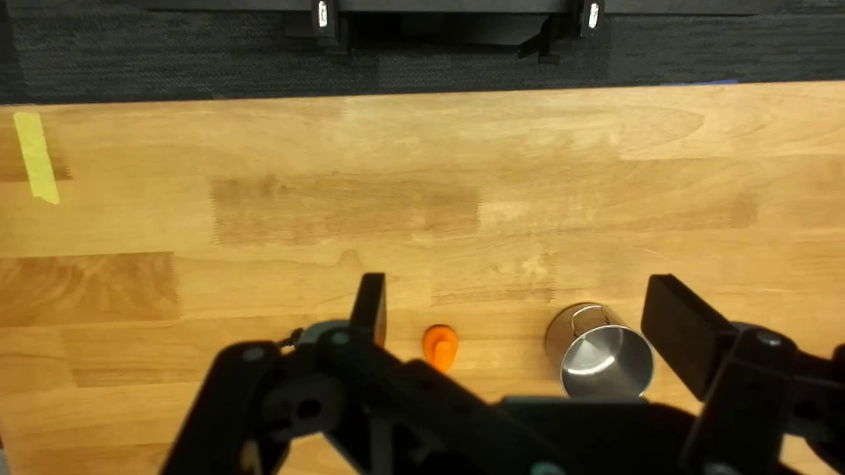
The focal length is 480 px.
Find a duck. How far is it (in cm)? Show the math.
Position in the image: (439, 347)
Edges: (422, 341), (457, 353)
Size in pixels = sqrt((457 - 422)**2 + (353 - 341)**2) = 37 px
True size ~ 4.0 cm
Distance = focal length * true size / size in pixels = 480 * 4.0 / 37 = 51.9 cm
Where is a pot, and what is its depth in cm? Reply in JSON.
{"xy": [609, 361], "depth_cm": 54.5}
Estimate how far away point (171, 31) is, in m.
1.180
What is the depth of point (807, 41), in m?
1.243
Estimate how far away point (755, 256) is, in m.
0.525
